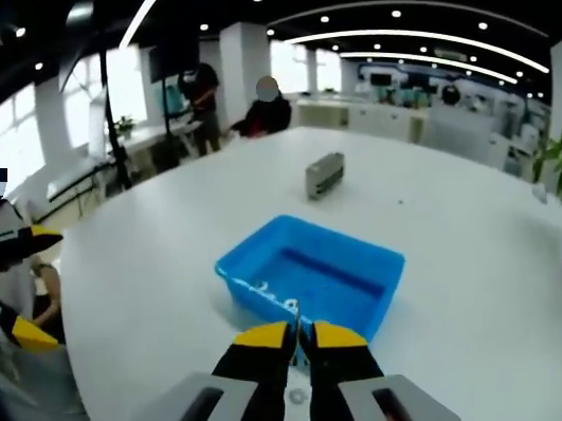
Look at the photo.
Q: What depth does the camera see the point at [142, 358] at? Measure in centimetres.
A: about 17.1 cm
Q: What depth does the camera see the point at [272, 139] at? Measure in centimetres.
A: about 93.3 cm
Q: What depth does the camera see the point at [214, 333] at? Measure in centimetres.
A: about 20.7 cm
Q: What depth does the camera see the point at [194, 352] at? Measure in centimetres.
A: about 18.5 cm
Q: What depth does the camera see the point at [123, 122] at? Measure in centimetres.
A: about 204.7 cm
